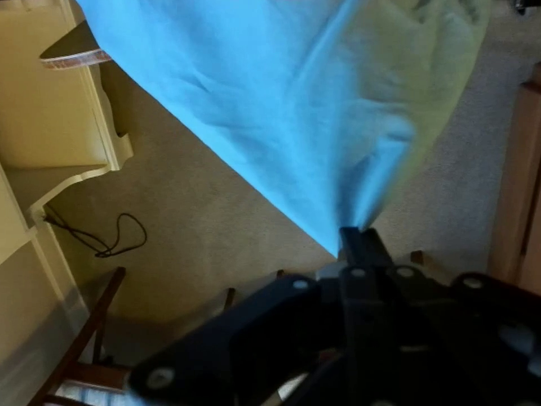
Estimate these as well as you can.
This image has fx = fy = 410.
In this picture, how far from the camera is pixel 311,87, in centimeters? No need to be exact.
16
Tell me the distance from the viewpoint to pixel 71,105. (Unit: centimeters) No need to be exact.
106
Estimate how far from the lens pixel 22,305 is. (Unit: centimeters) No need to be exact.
131
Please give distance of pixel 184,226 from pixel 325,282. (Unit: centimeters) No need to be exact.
128
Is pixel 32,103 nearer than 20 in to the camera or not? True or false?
False
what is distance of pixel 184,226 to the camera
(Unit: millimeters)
1375
